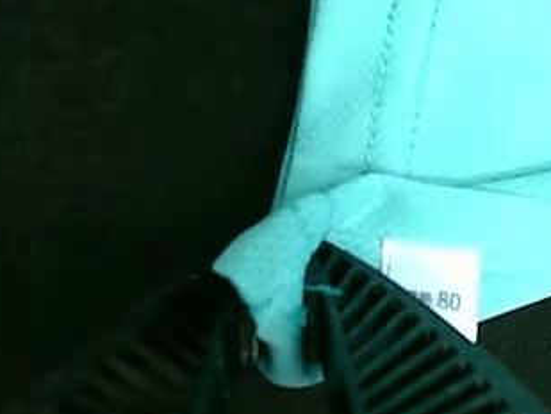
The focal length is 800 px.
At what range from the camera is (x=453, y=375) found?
98mm

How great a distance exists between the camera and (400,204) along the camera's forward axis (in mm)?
147

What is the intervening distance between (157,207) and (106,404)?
67 mm

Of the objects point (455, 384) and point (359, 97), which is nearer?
point (455, 384)

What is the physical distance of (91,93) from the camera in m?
0.142

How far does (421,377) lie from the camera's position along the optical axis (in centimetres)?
9.9

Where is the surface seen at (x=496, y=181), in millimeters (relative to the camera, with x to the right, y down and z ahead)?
(42, -5, 151)

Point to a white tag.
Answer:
[430, 272]

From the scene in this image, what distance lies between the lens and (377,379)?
0.102 m

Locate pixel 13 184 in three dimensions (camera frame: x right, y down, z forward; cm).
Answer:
(-4.7, -0.4, 15.4)

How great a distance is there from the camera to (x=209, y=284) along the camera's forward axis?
12.2 centimetres

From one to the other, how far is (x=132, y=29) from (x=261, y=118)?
0.028 m

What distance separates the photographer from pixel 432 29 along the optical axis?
128mm

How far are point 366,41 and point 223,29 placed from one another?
25mm

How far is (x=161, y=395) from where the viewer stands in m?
0.100

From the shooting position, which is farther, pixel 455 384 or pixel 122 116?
pixel 122 116
